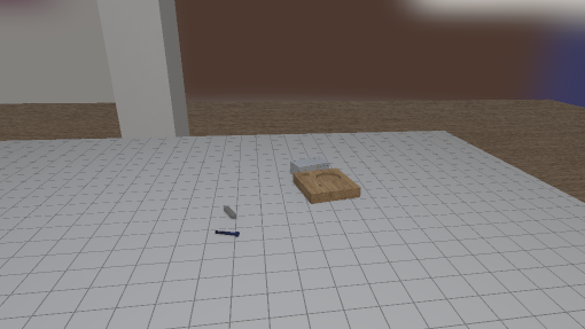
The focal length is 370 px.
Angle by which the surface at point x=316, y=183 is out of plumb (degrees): 85
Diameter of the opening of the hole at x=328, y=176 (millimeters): 47
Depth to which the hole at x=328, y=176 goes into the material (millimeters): 6
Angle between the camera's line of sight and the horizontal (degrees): 19
